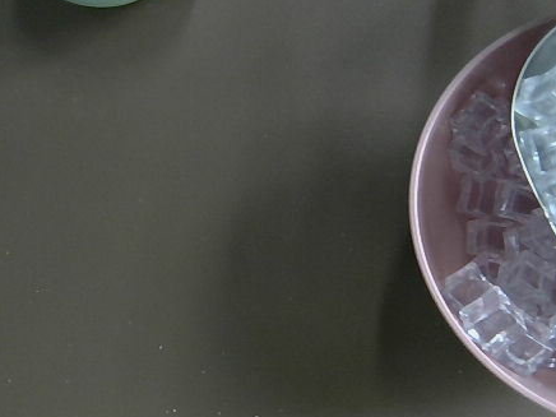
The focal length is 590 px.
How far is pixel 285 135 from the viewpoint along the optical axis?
393mm

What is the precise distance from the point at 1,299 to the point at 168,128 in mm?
159

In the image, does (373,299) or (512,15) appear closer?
(373,299)

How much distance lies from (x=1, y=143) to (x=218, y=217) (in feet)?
0.545

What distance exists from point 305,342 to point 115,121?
0.198 meters

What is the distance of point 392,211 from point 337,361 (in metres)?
0.100

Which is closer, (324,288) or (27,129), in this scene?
(324,288)

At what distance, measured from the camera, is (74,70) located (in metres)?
0.423

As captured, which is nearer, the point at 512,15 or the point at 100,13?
the point at 512,15

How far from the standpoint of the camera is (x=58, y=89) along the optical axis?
42.1 cm

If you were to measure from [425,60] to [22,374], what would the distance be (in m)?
0.333

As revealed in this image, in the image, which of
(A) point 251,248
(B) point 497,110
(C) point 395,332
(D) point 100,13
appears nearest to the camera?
(B) point 497,110

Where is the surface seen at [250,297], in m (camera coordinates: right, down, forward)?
(-0.017, 0.057, 0.372)

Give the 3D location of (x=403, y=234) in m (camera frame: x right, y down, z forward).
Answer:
(0.079, 0.016, 0.369)

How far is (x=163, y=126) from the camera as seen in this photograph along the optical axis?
0.405 metres

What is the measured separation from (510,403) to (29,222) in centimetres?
32.7

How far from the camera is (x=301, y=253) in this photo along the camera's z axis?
37.4 cm

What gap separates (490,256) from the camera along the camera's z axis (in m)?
0.330

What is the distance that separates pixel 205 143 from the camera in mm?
399

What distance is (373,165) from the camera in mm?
381

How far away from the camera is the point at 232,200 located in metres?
0.388

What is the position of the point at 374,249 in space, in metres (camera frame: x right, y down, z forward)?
(0.060, 0.026, 0.369)

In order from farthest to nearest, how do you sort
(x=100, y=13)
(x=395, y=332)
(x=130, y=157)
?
(x=100, y=13), (x=130, y=157), (x=395, y=332)
